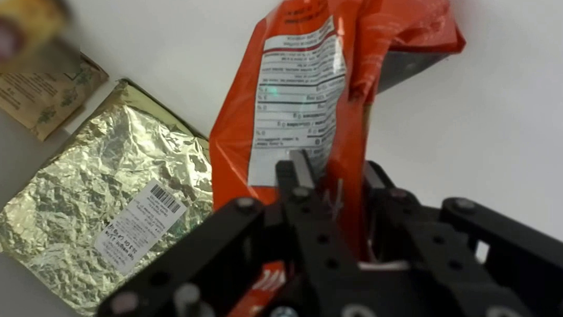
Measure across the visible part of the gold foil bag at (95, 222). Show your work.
Physical size: about 25.2 cm
Endpoints: (41, 281), (185, 125)
Size in the image = sqrt((185 - 41)^2 + (281 - 125)^2) = 212 px
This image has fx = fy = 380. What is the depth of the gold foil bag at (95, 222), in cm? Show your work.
Distance from the camera = focal length * physical size / size in the image = 380 * 25.2 / 212 = 45.2 cm
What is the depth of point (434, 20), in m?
0.159
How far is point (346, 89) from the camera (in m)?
0.150
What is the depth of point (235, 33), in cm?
30.7
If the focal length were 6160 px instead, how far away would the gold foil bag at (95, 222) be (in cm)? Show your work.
Distance from the camera = focal length * physical size / size in the image = 6160 * 25.2 / 212 = 732.2 cm
